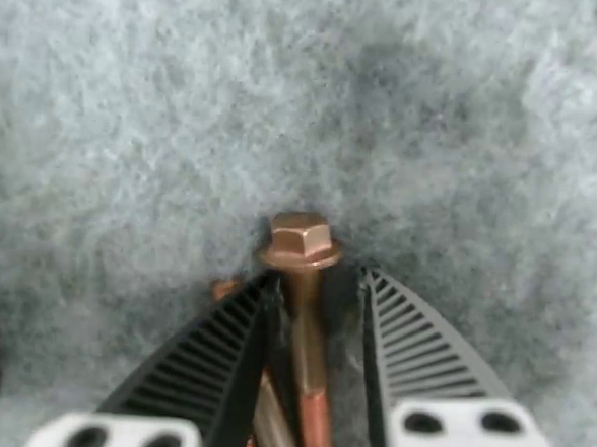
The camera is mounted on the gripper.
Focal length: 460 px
Pixel 56,90 lies at roughly 10.5 cm from the camera.
The grey carpet at 132,95 appears at a camera distance of 10.5 cm.
Of pixel 220,4 and pixel 73,320, the one nearer the lens is pixel 220,4.
Looking through the camera, the copper bolt at 306,349 is about 11.4 cm away.
The z-distance from the camera to pixel 485,422 is 7.4 cm.
The z-distance from the camera to pixel 428,52 is 9.8 cm.
